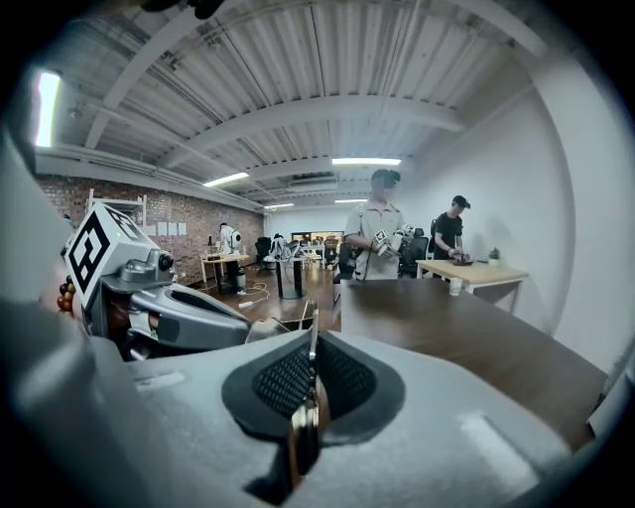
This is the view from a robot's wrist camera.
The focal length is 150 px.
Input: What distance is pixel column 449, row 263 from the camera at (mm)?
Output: I'd estimate 1514 millimetres.
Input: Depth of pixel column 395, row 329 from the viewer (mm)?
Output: Estimated at 477 millimetres.
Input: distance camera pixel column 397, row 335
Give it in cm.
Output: 44.3 centimetres, roughly.
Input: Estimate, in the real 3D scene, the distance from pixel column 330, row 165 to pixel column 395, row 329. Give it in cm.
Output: It comes to 374.8 centimetres.
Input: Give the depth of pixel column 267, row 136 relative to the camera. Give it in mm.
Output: Looks like 2296 millimetres.
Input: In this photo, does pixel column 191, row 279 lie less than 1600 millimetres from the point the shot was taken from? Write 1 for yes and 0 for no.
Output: 0
